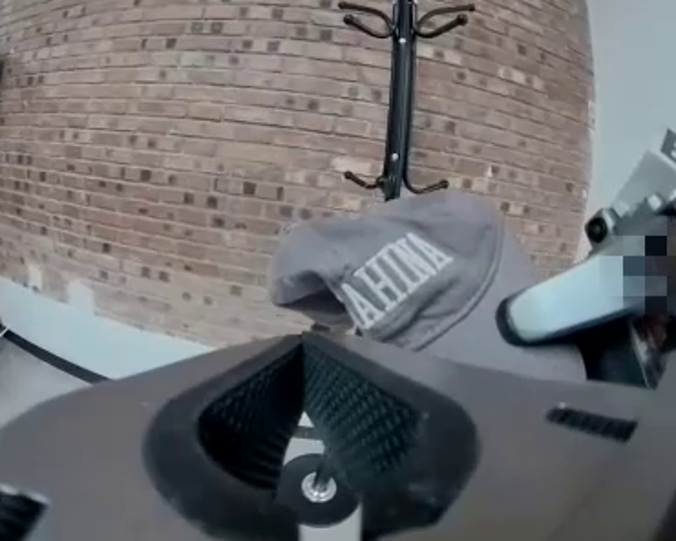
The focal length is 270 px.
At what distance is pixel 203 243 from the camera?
876 mm

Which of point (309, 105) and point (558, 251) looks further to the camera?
point (558, 251)

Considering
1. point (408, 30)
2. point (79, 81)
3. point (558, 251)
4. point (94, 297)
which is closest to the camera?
point (408, 30)

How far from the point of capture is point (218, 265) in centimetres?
90.7

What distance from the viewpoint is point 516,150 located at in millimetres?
857

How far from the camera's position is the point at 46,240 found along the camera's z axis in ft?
2.665

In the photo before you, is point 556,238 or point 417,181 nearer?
point 417,181

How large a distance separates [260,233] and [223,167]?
24.9cm

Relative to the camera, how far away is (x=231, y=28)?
2.040 feet

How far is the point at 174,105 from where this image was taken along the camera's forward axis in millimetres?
696

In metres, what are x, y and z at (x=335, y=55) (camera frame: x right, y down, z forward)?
(0.008, -0.665, 0.695)

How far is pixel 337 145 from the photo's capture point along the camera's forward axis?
80.1cm

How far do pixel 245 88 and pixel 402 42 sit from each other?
522 mm

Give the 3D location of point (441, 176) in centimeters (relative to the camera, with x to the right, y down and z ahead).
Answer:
(35.1, -29.8, 86.3)

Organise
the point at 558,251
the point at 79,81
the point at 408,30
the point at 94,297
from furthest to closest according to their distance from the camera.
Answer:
1. the point at 558,251
2. the point at 94,297
3. the point at 79,81
4. the point at 408,30

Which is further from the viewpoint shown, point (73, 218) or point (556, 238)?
point (556, 238)

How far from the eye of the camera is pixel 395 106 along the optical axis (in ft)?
1.667

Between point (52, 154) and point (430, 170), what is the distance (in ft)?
4.785

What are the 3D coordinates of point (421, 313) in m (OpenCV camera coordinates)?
(0.036, 0.019, 0.122)

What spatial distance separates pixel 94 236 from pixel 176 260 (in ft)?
1.226

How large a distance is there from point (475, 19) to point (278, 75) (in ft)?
2.457

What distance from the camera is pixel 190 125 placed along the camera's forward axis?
28.67 inches

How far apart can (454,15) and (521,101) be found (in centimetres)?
39.6
